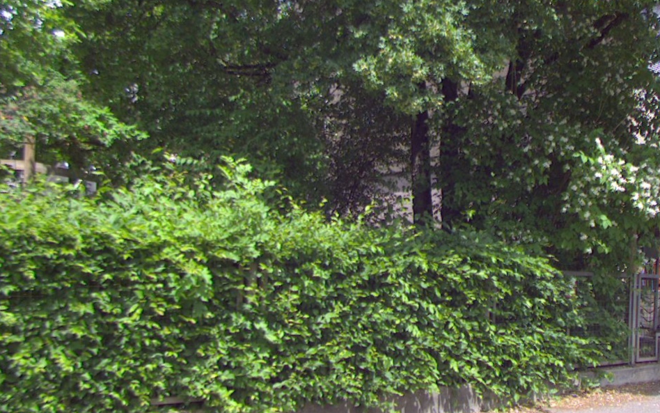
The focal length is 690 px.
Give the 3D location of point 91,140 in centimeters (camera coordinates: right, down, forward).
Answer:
(-276, -72, 836)

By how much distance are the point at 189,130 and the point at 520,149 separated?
3416 mm

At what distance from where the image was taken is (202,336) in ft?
15.0

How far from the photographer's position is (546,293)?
6.30 meters

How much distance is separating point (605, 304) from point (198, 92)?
184 inches

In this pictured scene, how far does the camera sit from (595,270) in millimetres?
6824

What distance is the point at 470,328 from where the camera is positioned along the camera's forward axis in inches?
227

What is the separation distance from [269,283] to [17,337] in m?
1.56

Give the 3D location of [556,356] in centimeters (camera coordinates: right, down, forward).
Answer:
(215, 137, 633)

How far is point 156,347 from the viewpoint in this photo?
4379 millimetres

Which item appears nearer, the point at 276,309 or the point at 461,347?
the point at 276,309

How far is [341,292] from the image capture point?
5.15 meters

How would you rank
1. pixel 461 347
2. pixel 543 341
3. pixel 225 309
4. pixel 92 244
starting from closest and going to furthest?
1. pixel 92 244
2. pixel 225 309
3. pixel 461 347
4. pixel 543 341

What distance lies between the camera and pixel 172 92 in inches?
308

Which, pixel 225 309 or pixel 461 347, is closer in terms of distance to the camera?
pixel 225 309

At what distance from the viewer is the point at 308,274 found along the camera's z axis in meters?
4.93

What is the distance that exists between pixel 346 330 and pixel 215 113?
10.4 feet

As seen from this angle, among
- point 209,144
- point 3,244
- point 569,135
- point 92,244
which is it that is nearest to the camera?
point 3,244

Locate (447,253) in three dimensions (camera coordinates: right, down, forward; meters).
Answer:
(0.98, 0.37, 5.69)

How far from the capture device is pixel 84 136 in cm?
739

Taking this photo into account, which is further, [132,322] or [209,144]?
[209,144]

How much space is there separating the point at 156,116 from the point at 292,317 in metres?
3.27

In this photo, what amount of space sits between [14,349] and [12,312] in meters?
0.20
